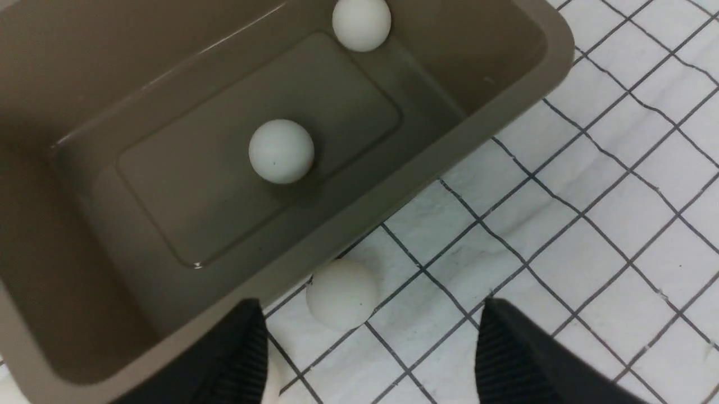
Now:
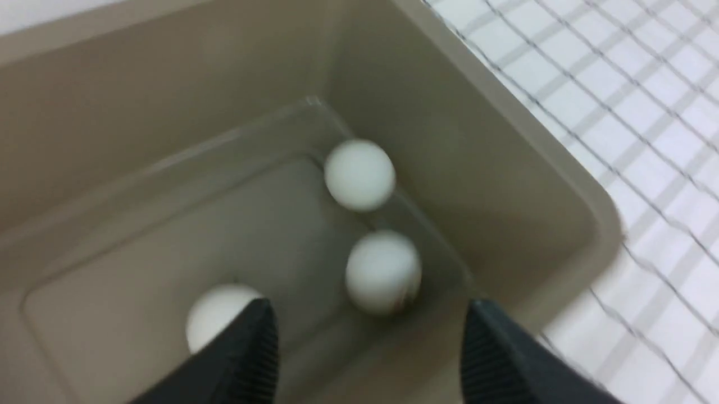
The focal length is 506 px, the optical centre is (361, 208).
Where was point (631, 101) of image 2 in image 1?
out of view
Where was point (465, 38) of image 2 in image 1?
out of view
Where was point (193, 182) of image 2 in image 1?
[235, 54]
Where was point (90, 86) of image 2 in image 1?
out of view
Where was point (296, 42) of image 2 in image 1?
out of view
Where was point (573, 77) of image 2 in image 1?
out of view
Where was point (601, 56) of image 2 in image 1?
out of view
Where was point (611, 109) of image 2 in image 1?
out of view
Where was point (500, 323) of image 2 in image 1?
on the gripper
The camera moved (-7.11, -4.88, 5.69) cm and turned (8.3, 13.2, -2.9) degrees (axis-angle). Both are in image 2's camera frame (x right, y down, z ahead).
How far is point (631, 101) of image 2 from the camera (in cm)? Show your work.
Same point in image 1: out of view, so can't triangulate
Depth ≈ 41.0 cm
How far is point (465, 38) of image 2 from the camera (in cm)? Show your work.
Same point in image 1: out of view, so can't triangulate
Depth ≈ 40.1 cm
